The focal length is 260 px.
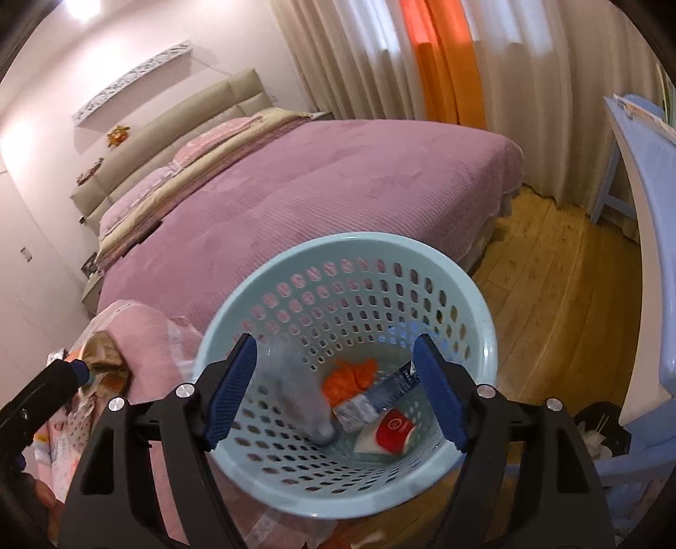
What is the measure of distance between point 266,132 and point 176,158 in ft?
2.094

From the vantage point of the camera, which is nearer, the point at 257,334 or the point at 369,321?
the point at 257,334

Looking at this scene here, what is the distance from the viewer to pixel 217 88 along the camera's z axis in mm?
1563

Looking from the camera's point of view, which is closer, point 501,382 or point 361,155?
point 501,382

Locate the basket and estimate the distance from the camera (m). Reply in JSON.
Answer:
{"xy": [351, 239], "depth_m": 0.277}

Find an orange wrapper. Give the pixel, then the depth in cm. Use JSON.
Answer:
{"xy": [349, 376], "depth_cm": 36.8}

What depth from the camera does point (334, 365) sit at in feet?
1.252

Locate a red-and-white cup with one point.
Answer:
[389,431]

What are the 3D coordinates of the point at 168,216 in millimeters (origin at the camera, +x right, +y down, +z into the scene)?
(-937, -318, 1194)

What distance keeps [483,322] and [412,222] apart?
426 mm

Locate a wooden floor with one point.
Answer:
(562,270)

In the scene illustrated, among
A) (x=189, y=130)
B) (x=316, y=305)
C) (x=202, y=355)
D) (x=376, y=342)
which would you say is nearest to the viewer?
(x=202, y=355)

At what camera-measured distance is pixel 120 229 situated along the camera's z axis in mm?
1127

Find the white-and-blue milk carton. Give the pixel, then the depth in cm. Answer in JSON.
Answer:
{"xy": [380, 393], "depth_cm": 33.2}

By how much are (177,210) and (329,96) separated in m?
1.678

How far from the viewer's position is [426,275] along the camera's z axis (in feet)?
0.795

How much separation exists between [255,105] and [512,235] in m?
2.136

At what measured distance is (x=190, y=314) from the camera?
560 mm

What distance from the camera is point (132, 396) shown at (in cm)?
18.7

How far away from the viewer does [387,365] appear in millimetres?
371

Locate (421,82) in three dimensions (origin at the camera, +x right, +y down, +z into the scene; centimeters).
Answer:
(51.7, -119.3, 123.8)

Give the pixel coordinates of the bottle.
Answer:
(300, 393)

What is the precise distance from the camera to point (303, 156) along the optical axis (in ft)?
3.406
